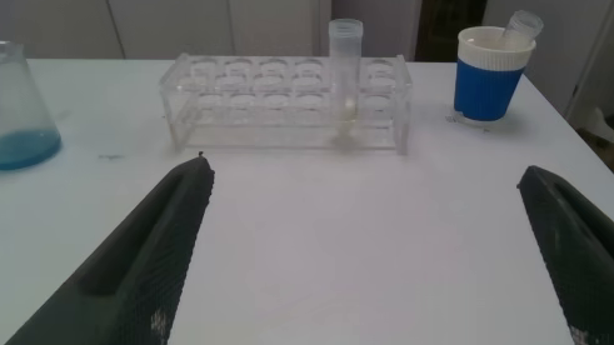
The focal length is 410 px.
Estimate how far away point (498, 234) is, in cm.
32.4
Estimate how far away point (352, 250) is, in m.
0.310
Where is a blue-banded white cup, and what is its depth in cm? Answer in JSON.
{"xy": [492, 63], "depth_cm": 40.5}
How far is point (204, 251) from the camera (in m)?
0.309
